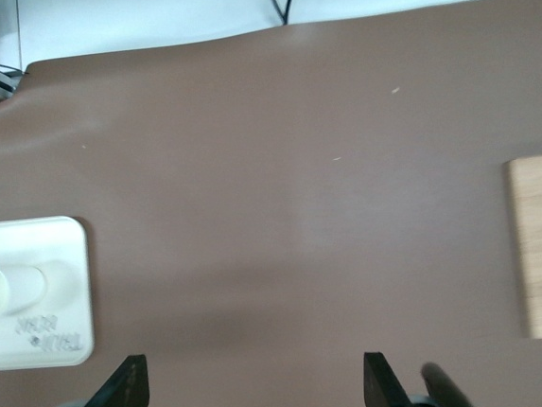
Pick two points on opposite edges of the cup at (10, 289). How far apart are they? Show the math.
Real size: about 6.7 cm
Edges: (10, 265), (10, 313)
Size in pixels = 313 - 265 = 48 px
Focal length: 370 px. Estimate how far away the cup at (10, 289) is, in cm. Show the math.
Distance = focal length * real size / size in pixels = 370 * 6.7 / 48 = 51.6 cm
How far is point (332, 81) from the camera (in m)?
0.522
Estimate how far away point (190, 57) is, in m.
0.543
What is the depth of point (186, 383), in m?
0.527
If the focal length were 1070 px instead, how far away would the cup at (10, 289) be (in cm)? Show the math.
Distance = focal length * real size / size in pixels = 1070 * 6.7 / 48 = 149.4 cm
